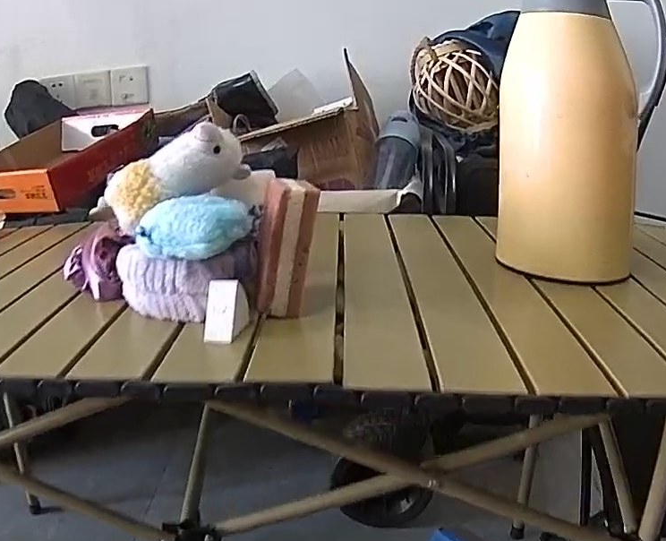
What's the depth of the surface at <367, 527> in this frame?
102.5 centimeters.
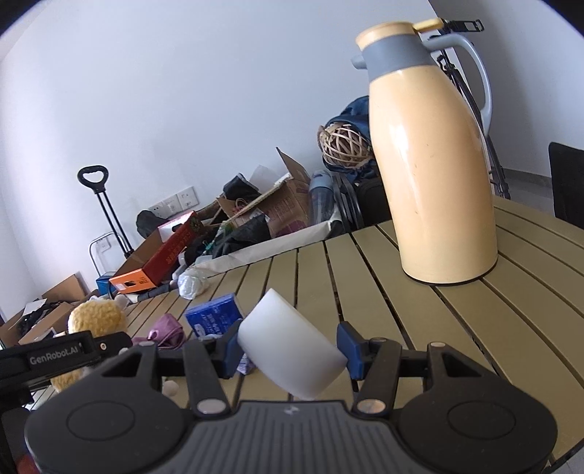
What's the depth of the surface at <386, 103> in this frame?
24.6 centimeters.
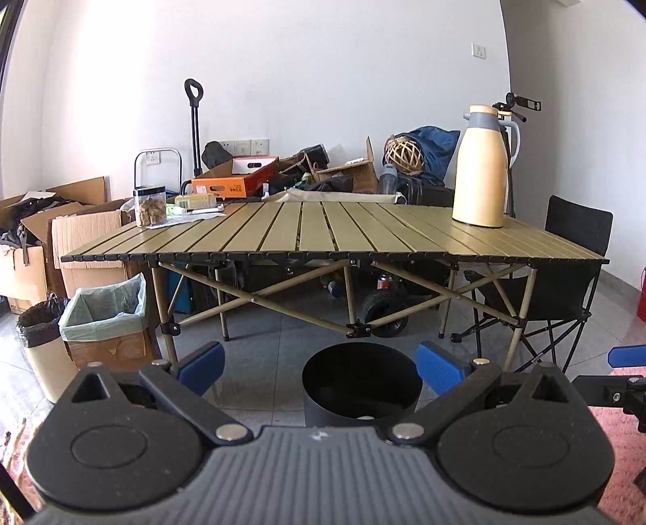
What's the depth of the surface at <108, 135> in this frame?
129.3 centimeters.
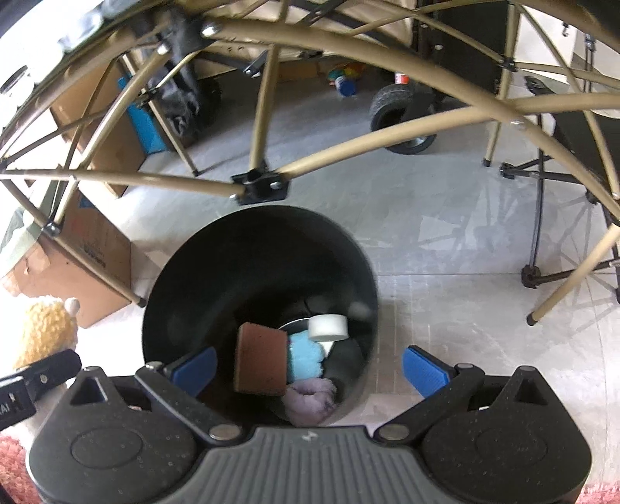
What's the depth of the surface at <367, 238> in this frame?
57.2 centimeters.
